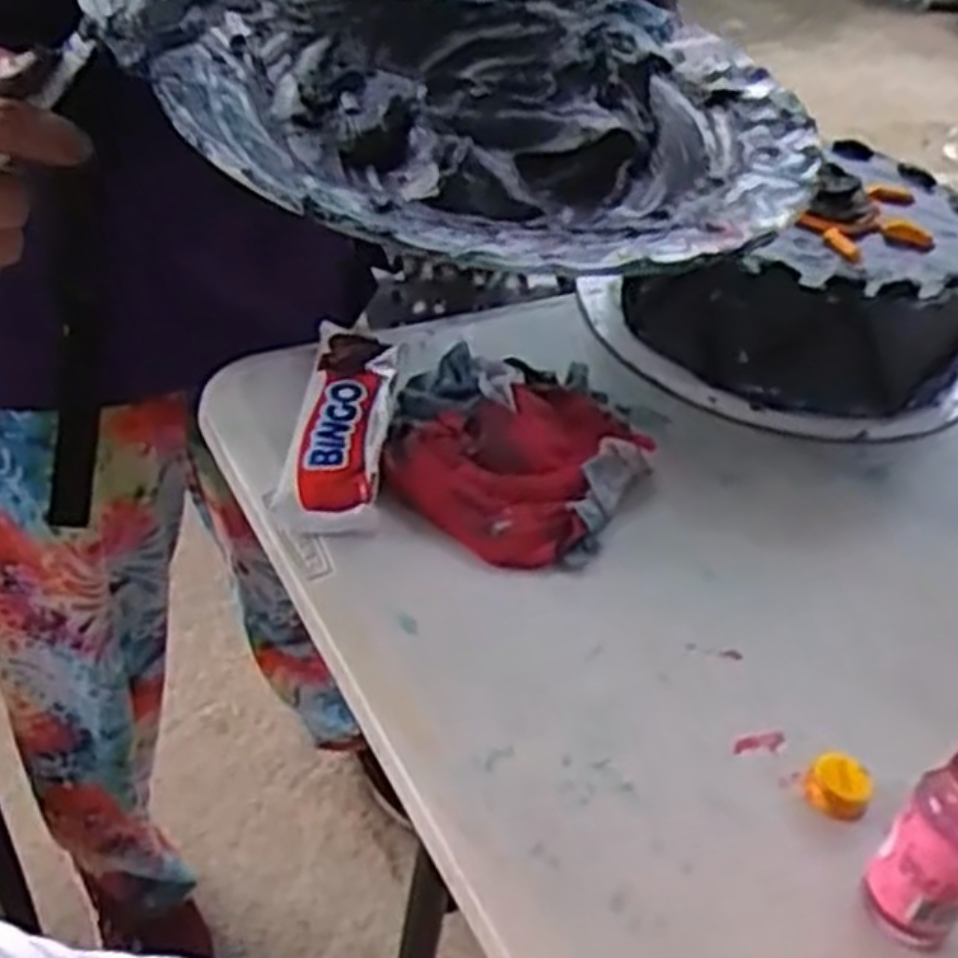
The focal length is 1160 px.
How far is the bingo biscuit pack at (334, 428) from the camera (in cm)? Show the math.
Edge pixels: (351, 329), (321, 534)
Actual span ≈ 10.8 cm
Span in the image = √((351 - 321)² + (534 - 329)²) = 207 px
Depth = focal length × actual span / span in the image = 1160 × 10.8 / 207 = 60.5 cm
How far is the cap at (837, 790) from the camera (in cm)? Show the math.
Edge pixels: (802, 786), (873, 786)
Actual span ≈ 2.7 cm
Span in the image = 873 - 802 = 71 px
Depth = focal length × actual span / span in the image = 1160 × 2.7 / 71 = 44.1 cm
